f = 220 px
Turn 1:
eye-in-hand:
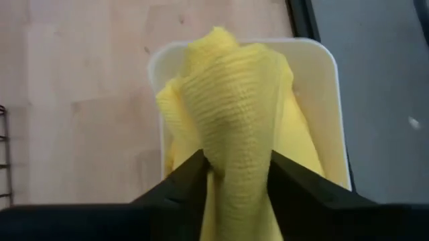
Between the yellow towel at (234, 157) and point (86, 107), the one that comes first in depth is the yellow towel at (234, 157).
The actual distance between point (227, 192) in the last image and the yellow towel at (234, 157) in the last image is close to 0.015 meters.
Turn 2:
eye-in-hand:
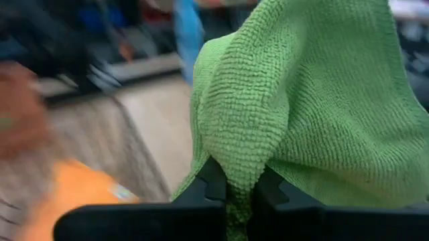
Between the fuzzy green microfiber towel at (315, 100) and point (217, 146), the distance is 0.063 meters.
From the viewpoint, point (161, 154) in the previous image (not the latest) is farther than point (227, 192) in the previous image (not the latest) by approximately 0.137 meters.
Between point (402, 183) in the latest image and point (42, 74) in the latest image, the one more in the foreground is point (402, 183) in the latest image.
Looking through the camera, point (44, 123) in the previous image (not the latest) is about 0.227 meters away.
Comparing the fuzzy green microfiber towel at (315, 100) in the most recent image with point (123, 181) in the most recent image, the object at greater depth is point (123, 181) in the most recent image.
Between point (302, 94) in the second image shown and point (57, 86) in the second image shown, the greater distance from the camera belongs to point (57, 86) in the second image shown.
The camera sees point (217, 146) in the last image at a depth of 0.085 meters.
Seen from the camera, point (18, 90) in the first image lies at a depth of 0.231 meters.
